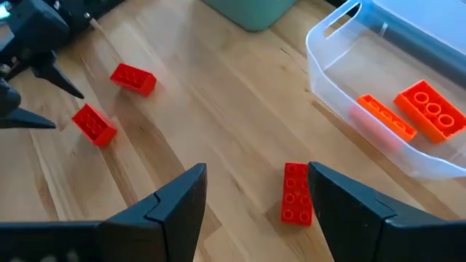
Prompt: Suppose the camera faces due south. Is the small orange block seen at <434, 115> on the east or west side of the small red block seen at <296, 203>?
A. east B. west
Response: B

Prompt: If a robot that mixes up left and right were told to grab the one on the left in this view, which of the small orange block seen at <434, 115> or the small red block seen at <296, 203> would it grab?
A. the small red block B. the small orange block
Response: B

